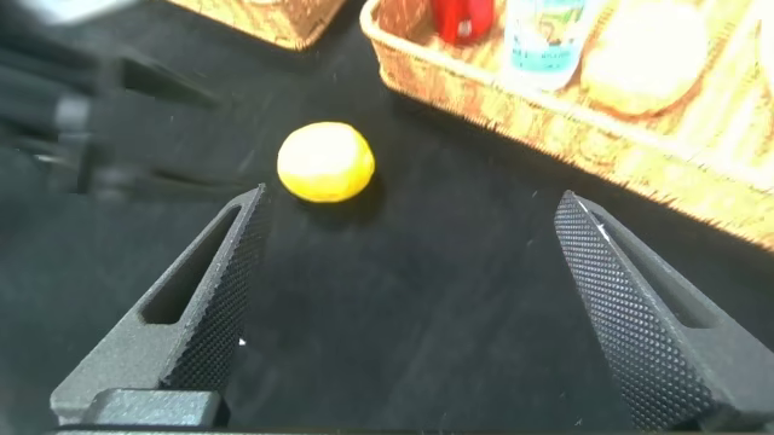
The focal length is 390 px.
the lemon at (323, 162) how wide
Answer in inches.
3
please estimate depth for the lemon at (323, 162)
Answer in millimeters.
311
